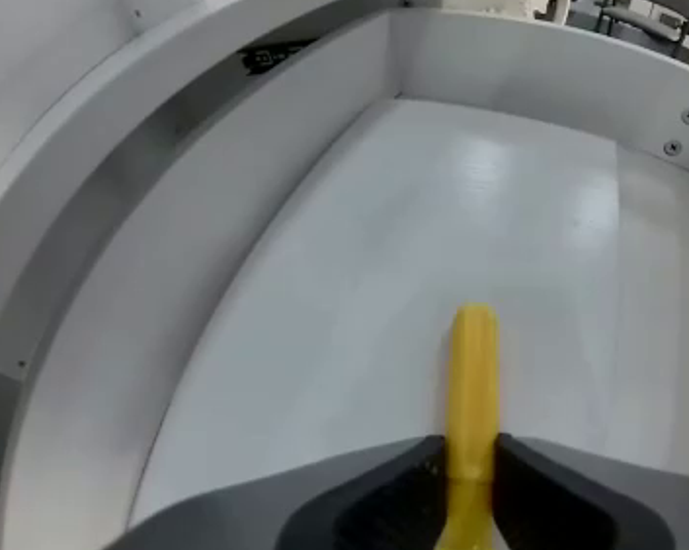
- the spot at 453,78 farther than the spot at 551,404 by: 12 centimeters
- measured depth of the spot at 570,437: 8 centimeters
- the spot at 635,437 distance from viewpoint: 7 centimeters
